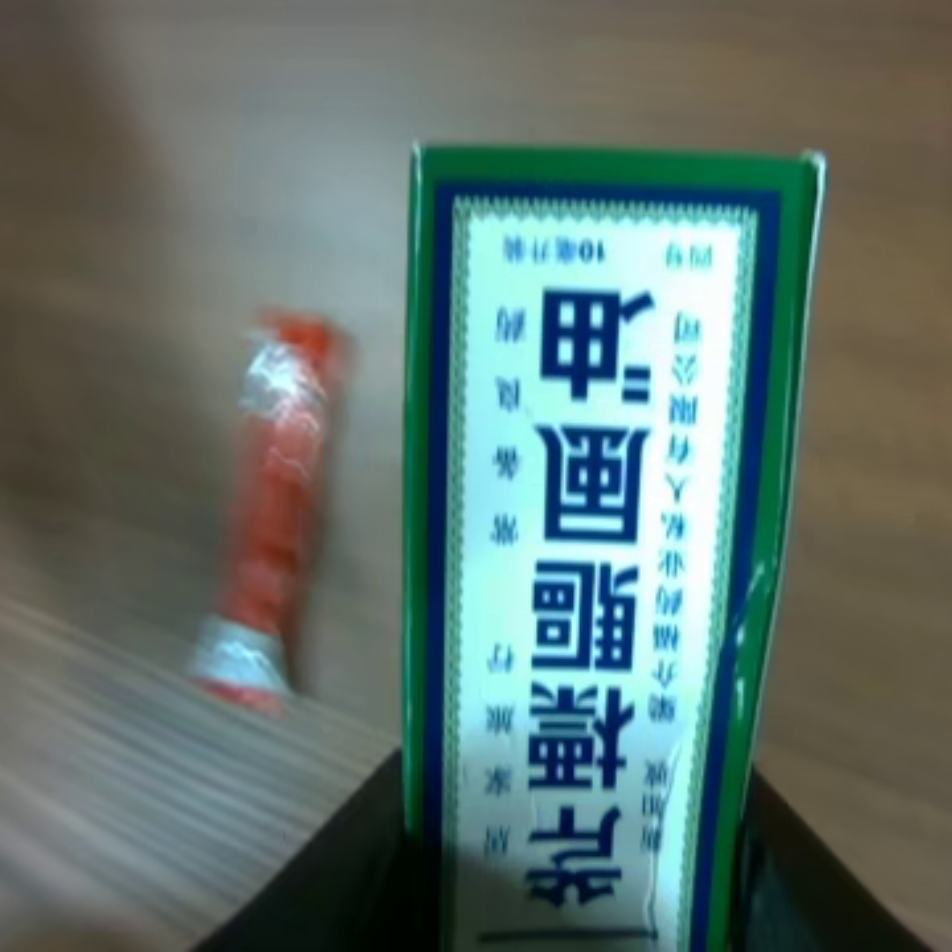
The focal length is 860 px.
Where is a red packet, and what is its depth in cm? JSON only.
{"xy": [292, 384], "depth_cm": 35.2}
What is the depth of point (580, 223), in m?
0.068
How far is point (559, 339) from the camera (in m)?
0.069
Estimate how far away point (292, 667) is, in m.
0.348
